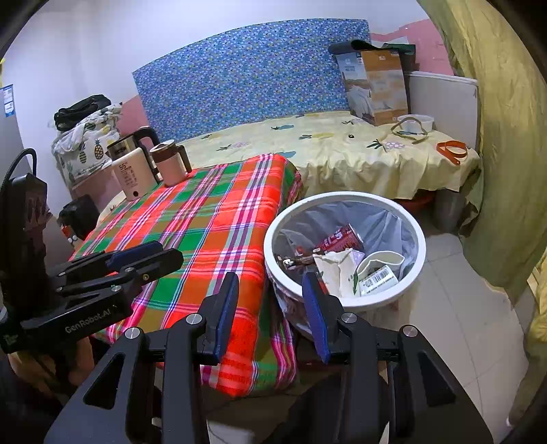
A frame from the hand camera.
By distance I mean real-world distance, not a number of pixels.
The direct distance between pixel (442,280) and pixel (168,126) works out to 205.8 centimetres.
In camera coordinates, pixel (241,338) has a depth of 20.4 centimetres.
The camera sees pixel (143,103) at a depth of 133.0 centimetres.
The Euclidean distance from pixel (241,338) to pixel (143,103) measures 190.5 centimetres.
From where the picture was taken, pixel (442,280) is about 63.1 centimetres away.
